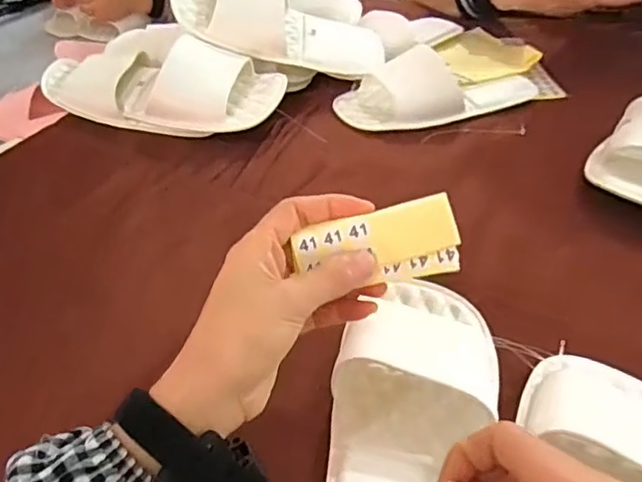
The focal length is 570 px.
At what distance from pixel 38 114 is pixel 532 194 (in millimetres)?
637

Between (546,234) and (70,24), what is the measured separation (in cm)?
95.6

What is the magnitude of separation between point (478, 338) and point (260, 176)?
0.270 meters

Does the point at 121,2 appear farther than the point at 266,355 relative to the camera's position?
Yes

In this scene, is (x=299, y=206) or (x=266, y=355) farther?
(x=299, y=206)

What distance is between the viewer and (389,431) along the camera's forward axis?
36.6 cm

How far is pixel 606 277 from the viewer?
1.679 feet

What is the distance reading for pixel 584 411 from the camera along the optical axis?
14.99 inches

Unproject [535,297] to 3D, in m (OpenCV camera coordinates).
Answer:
(0.160, 0.047, 0.480)

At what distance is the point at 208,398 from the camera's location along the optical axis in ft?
0.849

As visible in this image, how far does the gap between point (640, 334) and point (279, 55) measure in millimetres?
447

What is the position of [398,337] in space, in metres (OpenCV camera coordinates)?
(0.049, 0.068, 0.406)

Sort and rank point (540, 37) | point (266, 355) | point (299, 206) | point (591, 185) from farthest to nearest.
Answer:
point (540, 37)
point (591, 185)
point (299, 206)
point (266, 355)

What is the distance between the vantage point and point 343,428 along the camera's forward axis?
1.195 feet

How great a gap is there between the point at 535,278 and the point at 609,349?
7.6 centimetres

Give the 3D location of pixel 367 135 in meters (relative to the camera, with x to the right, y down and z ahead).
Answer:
(0.043, -0.112, 0.650)

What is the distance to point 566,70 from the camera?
30.78 inches

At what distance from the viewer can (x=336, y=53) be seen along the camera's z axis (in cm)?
71.1

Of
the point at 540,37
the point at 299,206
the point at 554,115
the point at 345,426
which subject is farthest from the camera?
the point at 540,37

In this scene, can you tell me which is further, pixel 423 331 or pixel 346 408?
pixel 423 331

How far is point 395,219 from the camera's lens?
0.323 metres

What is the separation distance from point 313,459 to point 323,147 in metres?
0.363

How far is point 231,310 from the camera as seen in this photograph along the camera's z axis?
27.9cm
